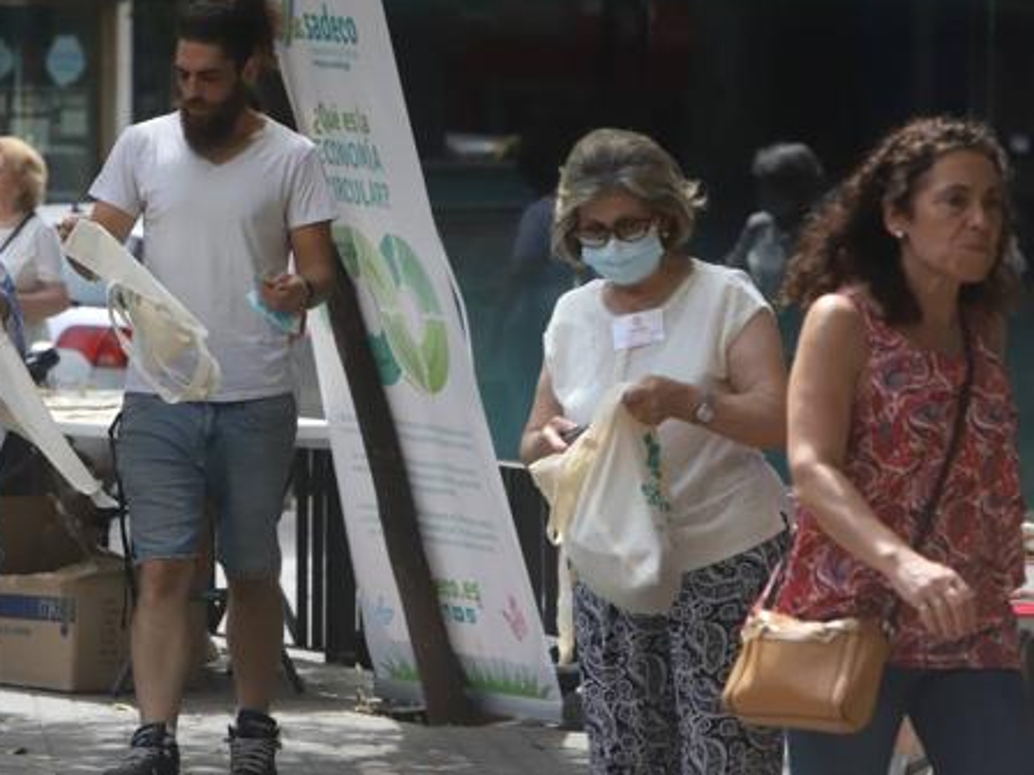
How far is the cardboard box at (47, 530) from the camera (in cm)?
2045.3
